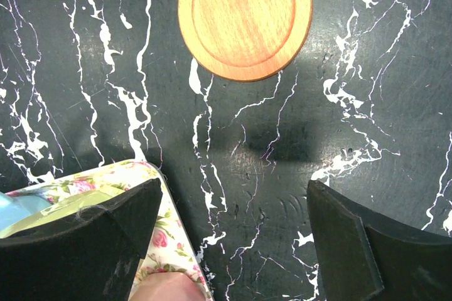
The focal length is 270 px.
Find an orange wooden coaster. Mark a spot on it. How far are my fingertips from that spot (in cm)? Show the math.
Where the fingertips would meet: pixel (231, 185), depth ≈ 14.9 cm
Orange wooden coaster: pixel (244, 34), depth ≈ 18.5 cm
Ahead = object depth − fingertip depth = 18.5 − 14.9 = 3.6 cm
Right of the fingertips ≈ 0.7 cm
Down from the fingertips ≈ -9.8 cm
Total distance = √(ahead² + right² + down²) = √(3.6² + 0.7² + (-9.8)²) = 10.5 cm
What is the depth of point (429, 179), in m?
0.202
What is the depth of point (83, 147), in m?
0.233
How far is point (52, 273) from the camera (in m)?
0.065
